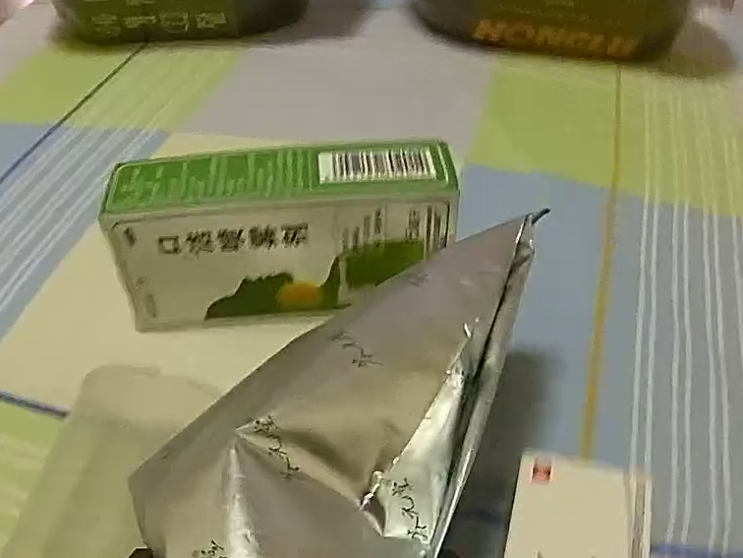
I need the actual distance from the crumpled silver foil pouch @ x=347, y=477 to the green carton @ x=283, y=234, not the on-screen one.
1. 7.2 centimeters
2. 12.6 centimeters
2
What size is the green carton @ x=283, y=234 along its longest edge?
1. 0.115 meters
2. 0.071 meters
1
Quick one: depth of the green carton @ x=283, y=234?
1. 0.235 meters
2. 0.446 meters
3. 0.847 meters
1
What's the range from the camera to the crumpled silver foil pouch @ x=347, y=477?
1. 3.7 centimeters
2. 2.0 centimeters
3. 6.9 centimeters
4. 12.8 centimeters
4
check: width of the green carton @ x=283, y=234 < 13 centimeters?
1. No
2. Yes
2
